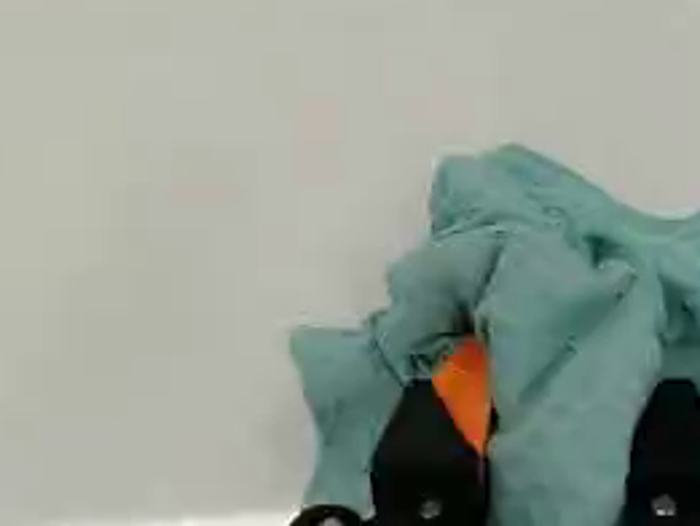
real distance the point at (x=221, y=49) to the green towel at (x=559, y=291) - 0.232 m
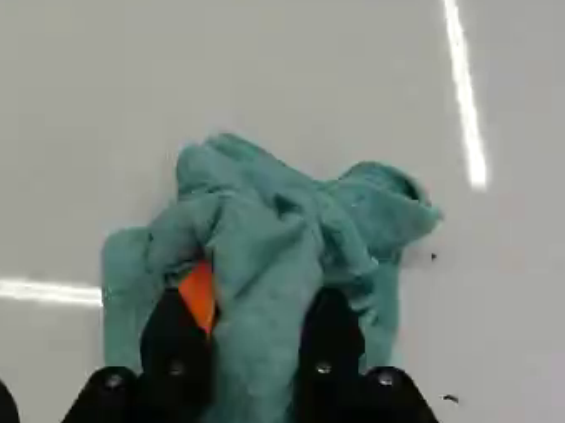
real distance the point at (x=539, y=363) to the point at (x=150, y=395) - 0.191 m
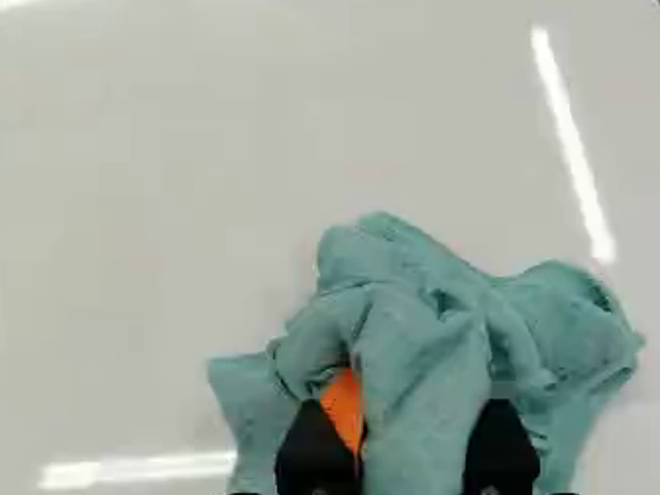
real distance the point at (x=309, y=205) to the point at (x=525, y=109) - 0.150 m
